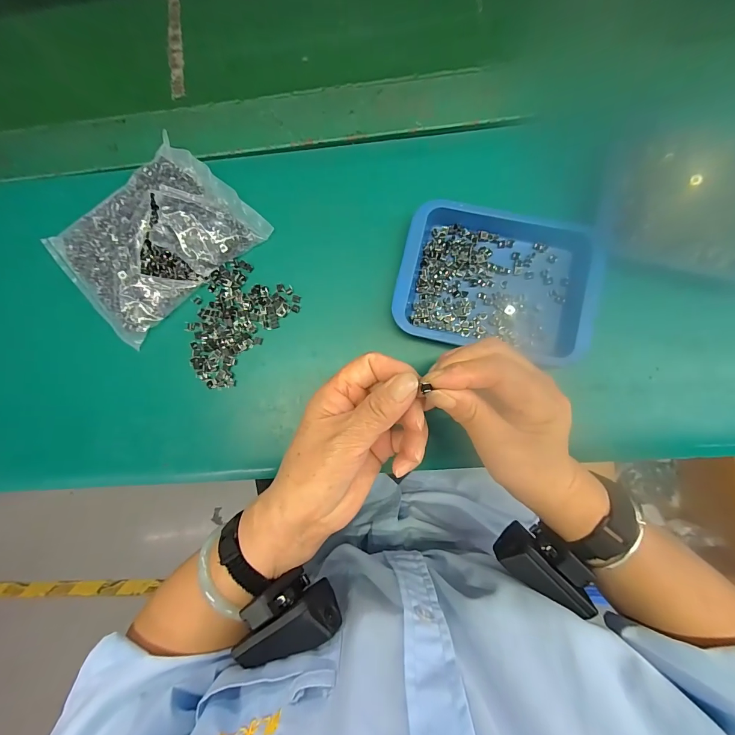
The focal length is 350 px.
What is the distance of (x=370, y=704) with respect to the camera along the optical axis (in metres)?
0.169

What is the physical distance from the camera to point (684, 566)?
9.69 inches

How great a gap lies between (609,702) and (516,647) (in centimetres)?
4.5

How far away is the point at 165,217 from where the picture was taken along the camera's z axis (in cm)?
29.3

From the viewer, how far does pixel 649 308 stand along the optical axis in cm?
33.6

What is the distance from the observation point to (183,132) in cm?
33.3

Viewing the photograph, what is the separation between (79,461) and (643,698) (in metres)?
1.170

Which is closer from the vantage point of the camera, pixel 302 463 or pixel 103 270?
pixel 302 463

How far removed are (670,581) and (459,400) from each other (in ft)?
0.654

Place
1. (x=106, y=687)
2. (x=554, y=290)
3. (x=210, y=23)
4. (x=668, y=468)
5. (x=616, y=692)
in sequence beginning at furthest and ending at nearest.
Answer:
1. (x=668, y=468)
2. (x=210, y=23)
3. (x=554, y=290)
4. (x=106, y=687)
5. (x=616, y=692)

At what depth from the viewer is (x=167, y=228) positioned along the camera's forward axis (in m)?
0.295

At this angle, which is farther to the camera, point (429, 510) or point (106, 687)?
point (429, 510)

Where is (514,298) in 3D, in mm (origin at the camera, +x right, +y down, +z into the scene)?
(125, -58, 307)

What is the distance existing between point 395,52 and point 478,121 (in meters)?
0.119

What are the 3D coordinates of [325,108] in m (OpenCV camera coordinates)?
(-0.041, -0.242, 0.331)

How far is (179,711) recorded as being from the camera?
0.656ft

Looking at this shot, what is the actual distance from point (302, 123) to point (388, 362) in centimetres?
26.1

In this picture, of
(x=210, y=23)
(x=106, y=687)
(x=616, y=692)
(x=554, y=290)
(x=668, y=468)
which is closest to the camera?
(x=616, y=692)

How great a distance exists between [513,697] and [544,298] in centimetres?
26.9

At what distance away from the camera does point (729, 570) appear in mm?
821

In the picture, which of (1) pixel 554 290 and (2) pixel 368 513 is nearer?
(1) pixel 554 290

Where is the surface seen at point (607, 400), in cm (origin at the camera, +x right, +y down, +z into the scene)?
(20.0, 2.8, 30.3)

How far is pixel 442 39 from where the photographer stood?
1.144 feet
